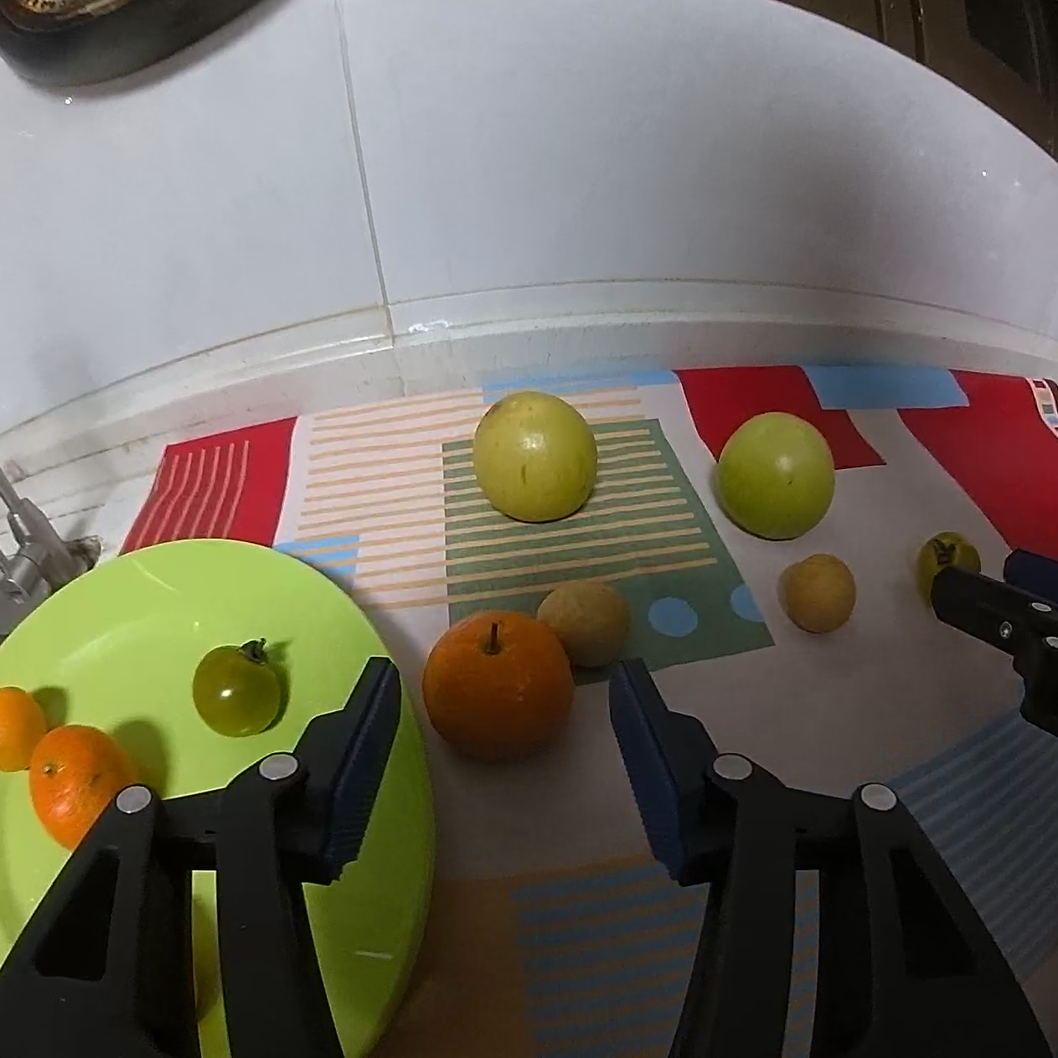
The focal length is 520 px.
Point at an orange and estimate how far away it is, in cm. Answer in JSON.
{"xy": [498, 688], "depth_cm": 11.9}
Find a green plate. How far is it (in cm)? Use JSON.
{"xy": [107, 655], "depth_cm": 15.8}
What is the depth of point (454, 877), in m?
0.112
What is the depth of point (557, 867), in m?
0.112
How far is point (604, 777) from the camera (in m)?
0.129
